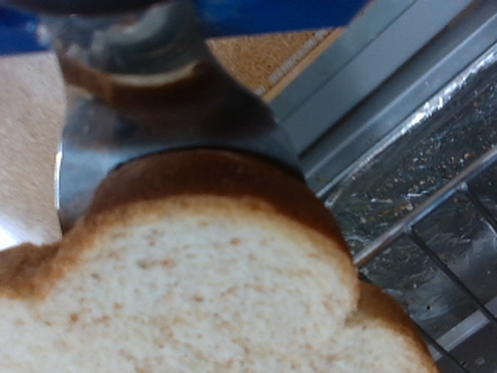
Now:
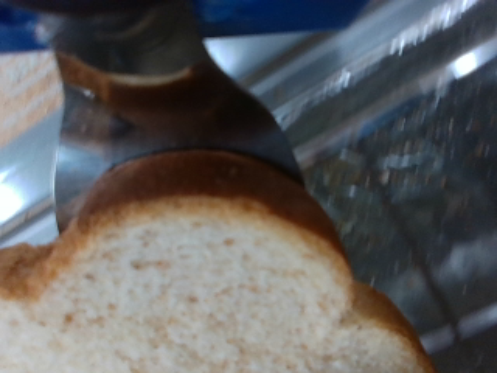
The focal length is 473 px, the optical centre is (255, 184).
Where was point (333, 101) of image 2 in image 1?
[362, 170]
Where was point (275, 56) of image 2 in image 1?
[308, 144]
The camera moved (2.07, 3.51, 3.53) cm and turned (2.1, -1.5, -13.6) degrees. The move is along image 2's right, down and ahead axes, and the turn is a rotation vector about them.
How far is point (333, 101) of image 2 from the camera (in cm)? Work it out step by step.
Same point in image 1: (362, 170)
Lens distortion: small
Without the rotation = (362, 170) rotated by (-2.1, 1.5, 13.6) degrees = (373, 214)
Parallax in y = 214 − 101 = 113 px
Pixels from centre = 214 − 184 = 30 px
Depth = (focal length × move down − pixels from centre × move ahead) ÷ parallax = (473 × 3.51 − 30 × 3.53) ÷ 113 = (1660.23 − 105.9) ÷ 113 = 1554.33 ÷ 113 = 13.8 cm
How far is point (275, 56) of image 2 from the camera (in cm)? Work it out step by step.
Same point in image 1: (308, 144)
Lens distortion: small
Without the rotation = (308, 144) rotated by (-2.1, 1.5, 13.6) degrees = (326, 176)
Parallax in y = 176 − 56 = 120 px
Pixels from centre = 176 − 184 = -8 px
Depth = (focal length × move down − pixels from centre × move ahead) ÷ parallax = (473 × 3.51 − (-8) × 3.53) ÷ 120 = (1660.23 − (-28.24)) ÷ 120 = 1688.47 ÷ 120 = 14.1 cm
